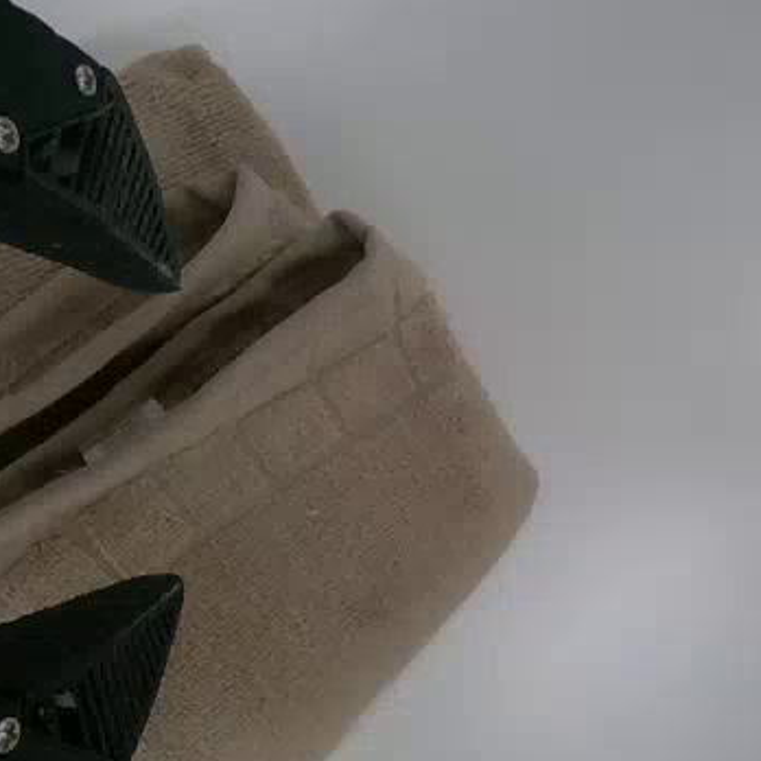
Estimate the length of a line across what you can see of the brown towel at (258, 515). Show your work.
True size: about 15.0 cm
Endpoints: (127, 376), (400, 666)
Apparent size = sqrt((400 - 127)^2 + (666 - 376)^2) = 398 px
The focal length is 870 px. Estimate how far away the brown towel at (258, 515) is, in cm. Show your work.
Distance = focal length * true size / apparent size = 870 * 15.0 / 398 = 32.8 cm
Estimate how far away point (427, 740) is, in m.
0.359
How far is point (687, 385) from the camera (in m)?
0.464
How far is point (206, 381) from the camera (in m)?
0.292
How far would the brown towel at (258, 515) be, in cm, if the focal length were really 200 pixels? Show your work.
Distance = focal length * true size / apparent size = 200 * 15.0 / 398 = 7.5 cm
